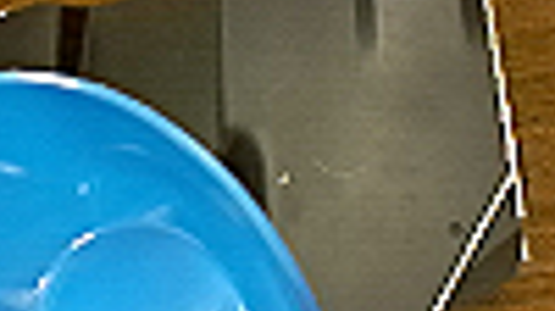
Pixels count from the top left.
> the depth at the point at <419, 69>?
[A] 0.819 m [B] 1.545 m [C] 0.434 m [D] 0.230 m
C
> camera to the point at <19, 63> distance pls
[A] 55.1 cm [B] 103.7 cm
A
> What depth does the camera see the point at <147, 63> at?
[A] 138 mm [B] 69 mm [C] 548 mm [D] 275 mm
C
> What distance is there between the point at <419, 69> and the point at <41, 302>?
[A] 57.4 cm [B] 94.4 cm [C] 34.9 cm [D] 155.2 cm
C
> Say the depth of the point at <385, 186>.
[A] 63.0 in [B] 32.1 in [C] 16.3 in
C
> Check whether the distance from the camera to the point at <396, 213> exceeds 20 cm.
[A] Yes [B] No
A
